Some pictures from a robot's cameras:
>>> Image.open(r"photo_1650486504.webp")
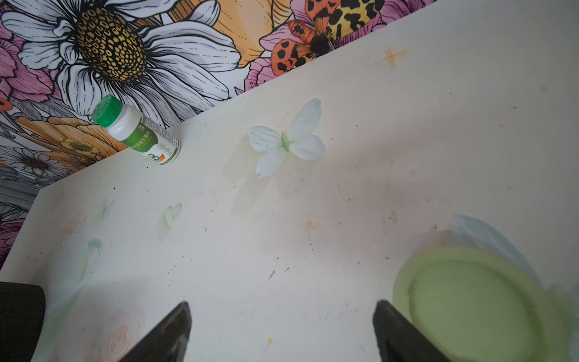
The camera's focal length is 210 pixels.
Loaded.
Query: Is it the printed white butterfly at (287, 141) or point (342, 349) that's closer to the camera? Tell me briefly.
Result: point (342, 349)
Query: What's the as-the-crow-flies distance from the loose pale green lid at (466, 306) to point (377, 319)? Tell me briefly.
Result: Just about 3.5 inches.
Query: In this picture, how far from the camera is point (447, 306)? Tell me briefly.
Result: I'd say 5.4 inches.
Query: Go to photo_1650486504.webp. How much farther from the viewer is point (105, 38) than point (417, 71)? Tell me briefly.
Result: Around 1.9 inches deeper.
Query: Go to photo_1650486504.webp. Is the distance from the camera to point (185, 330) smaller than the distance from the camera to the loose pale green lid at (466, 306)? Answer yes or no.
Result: Yes
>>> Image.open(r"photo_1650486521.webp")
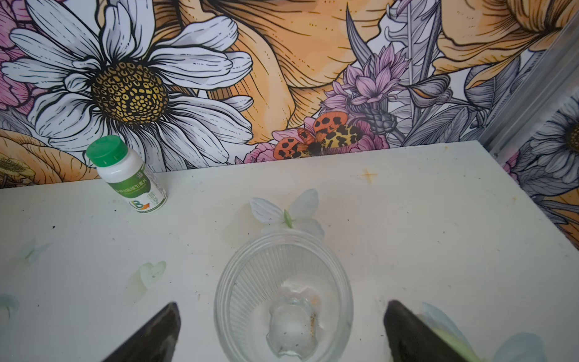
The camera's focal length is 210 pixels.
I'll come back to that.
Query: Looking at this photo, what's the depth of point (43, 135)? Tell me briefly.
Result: It's about 12.1 inches away.
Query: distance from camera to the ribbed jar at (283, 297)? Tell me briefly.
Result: That's 9.1 inches.
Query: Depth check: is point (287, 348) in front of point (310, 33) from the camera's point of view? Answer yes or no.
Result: Yes
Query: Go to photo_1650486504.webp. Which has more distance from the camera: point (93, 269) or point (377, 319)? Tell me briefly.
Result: Point (93, 269) is farther.
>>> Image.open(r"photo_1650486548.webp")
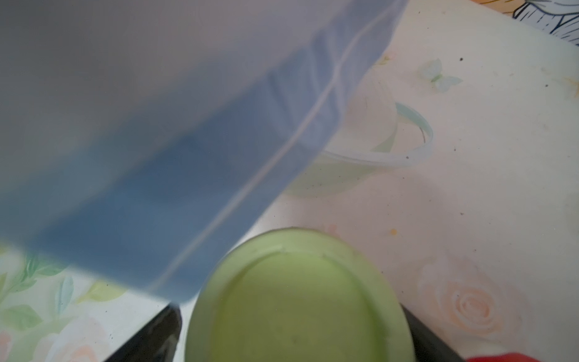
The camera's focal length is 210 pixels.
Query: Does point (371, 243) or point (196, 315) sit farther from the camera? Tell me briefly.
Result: Point (371, 243) is deeper.
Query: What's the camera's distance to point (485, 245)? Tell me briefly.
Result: Approximately 7.9 inches.
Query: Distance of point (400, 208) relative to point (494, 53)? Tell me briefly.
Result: It's about 8.8 inches.
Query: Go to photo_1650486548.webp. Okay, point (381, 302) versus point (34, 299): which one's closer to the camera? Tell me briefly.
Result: That would be point (381, 302).
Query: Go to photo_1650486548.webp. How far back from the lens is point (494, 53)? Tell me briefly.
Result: Close to 10.6 inches.
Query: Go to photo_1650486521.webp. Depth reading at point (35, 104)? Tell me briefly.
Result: Roughly 10.8 inches.
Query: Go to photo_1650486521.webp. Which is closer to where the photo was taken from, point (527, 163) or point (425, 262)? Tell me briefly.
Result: point (425, 262)
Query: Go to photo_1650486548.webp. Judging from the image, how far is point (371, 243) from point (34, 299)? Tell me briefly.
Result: They're about 13.6 inches apart.
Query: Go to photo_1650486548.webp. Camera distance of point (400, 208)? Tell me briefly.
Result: It's 8.4 inches away.
